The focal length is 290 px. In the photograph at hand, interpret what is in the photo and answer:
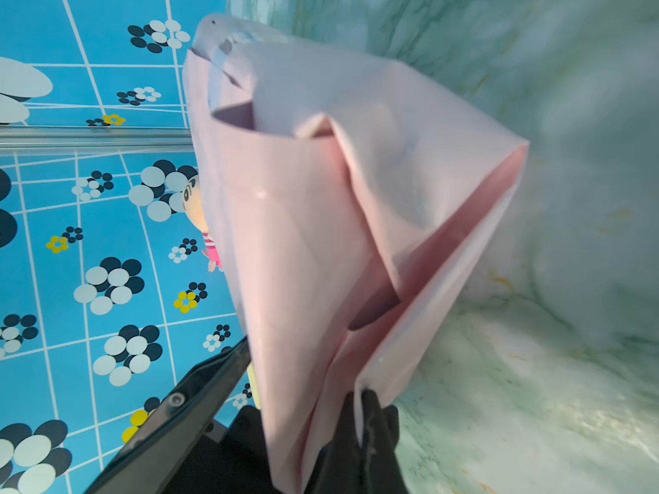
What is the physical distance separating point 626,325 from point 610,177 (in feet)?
0.123

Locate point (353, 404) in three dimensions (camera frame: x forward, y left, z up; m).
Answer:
(0.084, -0.008, -0.043)

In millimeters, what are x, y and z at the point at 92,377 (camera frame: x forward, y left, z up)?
(607, 467, -240)

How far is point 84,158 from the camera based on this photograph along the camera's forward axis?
25.48 inches

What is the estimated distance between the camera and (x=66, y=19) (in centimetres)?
40.9

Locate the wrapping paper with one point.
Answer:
(323, 238)

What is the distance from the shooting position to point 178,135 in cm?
68.4

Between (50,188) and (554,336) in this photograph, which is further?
(50,188)

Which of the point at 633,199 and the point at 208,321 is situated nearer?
the point at 633,199

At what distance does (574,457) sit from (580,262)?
61mm

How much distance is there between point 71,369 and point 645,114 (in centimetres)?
82.1

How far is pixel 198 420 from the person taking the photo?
108 millimetres

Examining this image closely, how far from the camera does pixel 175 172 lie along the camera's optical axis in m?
0.708

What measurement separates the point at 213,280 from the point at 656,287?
0.741m

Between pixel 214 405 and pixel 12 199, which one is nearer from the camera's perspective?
pixel 214 405

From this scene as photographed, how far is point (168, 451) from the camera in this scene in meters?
0.105

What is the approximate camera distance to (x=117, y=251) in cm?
65.2

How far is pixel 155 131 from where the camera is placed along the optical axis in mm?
668
